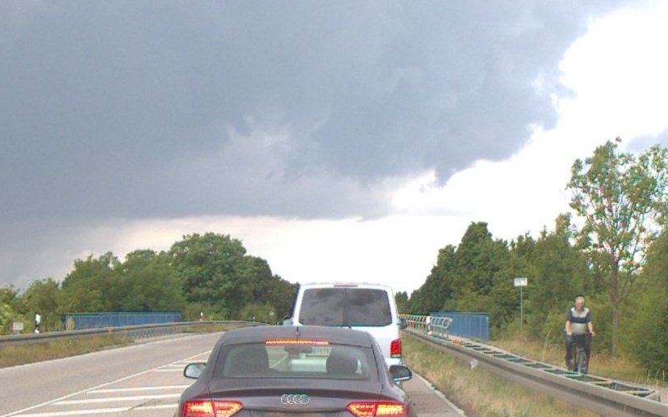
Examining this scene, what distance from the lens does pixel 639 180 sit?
3757 centimetres

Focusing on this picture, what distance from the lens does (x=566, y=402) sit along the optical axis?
17.8m

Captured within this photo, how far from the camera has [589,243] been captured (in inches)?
1492

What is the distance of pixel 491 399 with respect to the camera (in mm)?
20503

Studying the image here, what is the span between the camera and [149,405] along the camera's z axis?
2156 cm

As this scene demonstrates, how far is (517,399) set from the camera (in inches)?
770

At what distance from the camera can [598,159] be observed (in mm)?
38161

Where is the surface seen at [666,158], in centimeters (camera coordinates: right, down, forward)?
(965, -138, 3818)

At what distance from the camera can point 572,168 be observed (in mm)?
39966

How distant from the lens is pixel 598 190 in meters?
37.3
